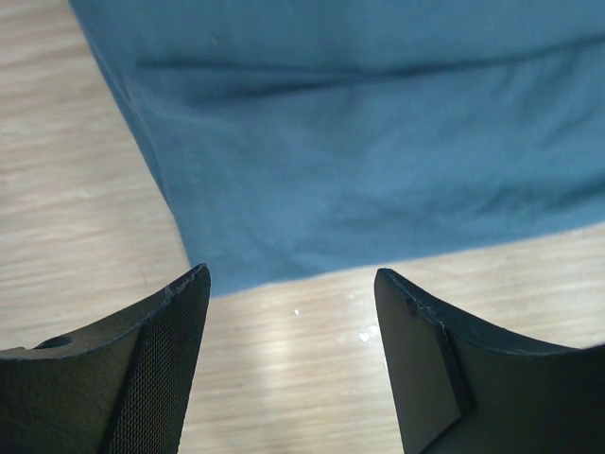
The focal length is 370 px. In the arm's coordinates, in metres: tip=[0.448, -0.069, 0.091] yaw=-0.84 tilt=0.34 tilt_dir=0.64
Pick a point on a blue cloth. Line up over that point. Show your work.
Blue cloth: at (316, 136)
Where the gripper would land: (291, 192)
Gap right in the picture ≈ 0.014 m
Gap up in the picture ≈ 0.033 m
Picture right, in the arm's axes = (cos(yaw), sin(yaw)) = (cos(-0.84), sin(-0.84)) = (0.667, -0.745)
Picture up, in the arm's axes = (-sin(yaw), cos(yaw)) = (0.745, 0.667)
Move = gap right × picture right + gap up × picture up = 0.014 × (0.667, -0.745) + 0.033 × (0.745, 0.667) = (0.034, 0.012) m
Goal = tip + move = (0.448, -0.069) + (0.034, 0.012) = (0.482, -0.057) m
Length of the move = √(0.034² + 0.012²) = 0.036 m
Already lined up (within 0.02 m)? 0.036 ≥ 0.02, so no
